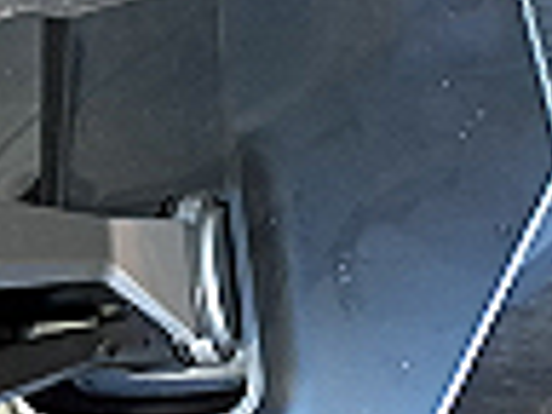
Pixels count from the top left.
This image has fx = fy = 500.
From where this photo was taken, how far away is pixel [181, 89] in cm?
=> 47.8 cm.
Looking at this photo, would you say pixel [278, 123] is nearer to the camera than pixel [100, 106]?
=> Yes.
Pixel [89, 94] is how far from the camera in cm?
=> 49.6 cm.
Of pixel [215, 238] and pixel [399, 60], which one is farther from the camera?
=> Pixel [399, 60].
